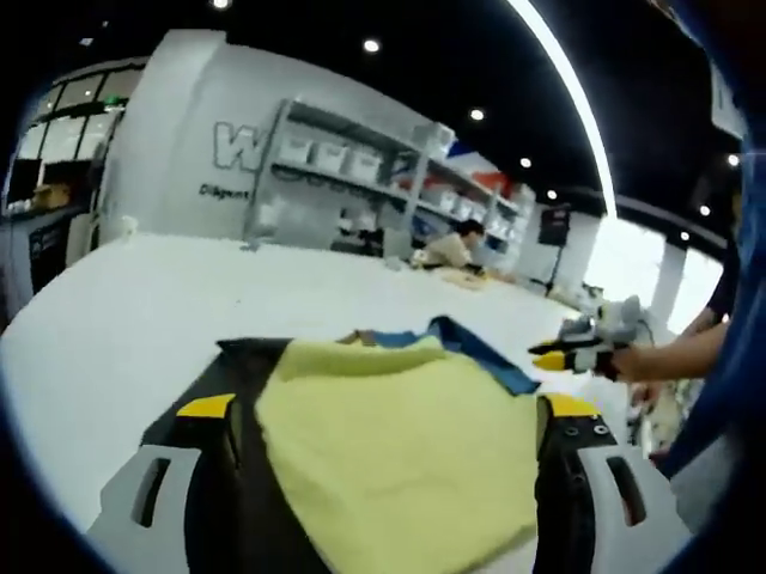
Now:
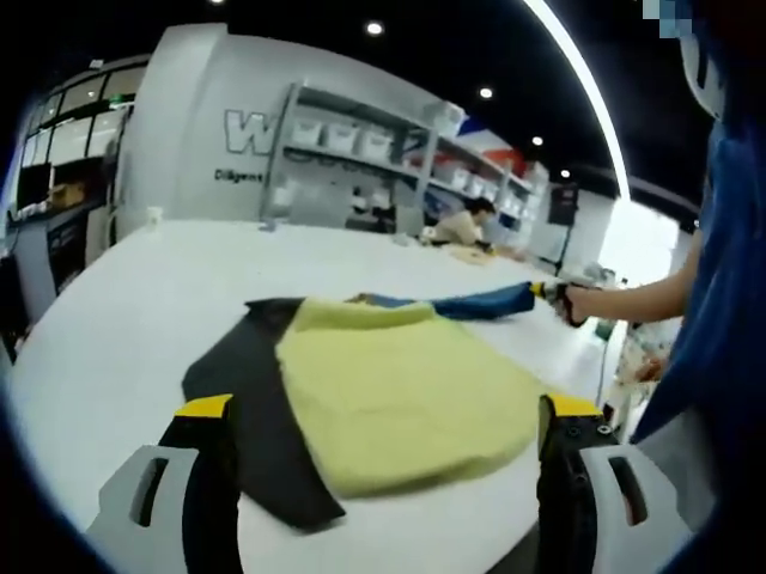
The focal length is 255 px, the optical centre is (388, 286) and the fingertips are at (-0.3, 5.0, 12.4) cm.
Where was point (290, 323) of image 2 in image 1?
[272, 371]
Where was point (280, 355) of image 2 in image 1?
[262, 418]
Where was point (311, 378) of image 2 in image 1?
[304, 447]
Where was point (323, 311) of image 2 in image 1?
[314, 355]
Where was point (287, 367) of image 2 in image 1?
[273, 434]
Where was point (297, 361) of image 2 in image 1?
[284, 423]
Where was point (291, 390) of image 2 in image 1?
[280, 468]
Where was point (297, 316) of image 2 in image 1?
[281, 362]
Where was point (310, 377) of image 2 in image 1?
[302, 445]
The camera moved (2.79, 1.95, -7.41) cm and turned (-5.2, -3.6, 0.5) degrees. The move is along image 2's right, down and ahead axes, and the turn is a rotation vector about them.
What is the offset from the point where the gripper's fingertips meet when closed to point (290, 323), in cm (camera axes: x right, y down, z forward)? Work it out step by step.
In image 1: (272, 371)
Lens distortion: too large to triangulate
Depth by eye ≈ 35.1 cm
Right of the camera ≈ -14.4 cm
Down from the camera ≈ 5.4 cm
From the fingertips = (right, down, depth) − fingertips = (-14.4, 5.4, 35.1) − (-0.3, 5.0, 12.4) = (-14.1, 0.4, 22.7) cm
Is that point where the fingertips would close? no
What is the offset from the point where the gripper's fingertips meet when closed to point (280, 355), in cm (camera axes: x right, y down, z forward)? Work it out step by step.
In image 1: (262, 418)
Lens distortion: too large to triangulate
Depth by eye ≈ 28.4 cm
Right of the camera ≈ -13.2 cm
Down from the camera ≈ 8.5 cm
From the fingertips = (right, down, depth) − fingertips = (-13.2, 8.5, 28.4) − (-0.3, 5.0, 12.4) = (-12.9, 3.5, 16.0) cm
Is that point where the fingertips would close? no
